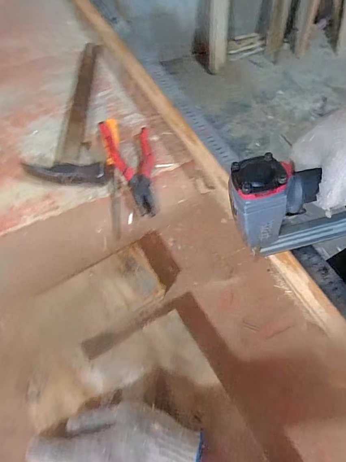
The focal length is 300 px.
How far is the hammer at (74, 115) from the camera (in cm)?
60.9
